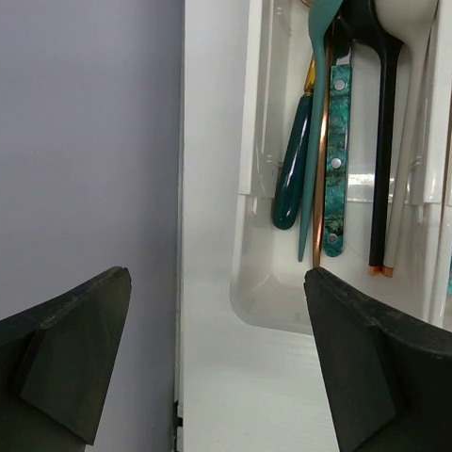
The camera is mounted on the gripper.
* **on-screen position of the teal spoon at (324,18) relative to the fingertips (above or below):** above
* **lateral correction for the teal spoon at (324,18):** right
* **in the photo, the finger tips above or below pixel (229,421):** above
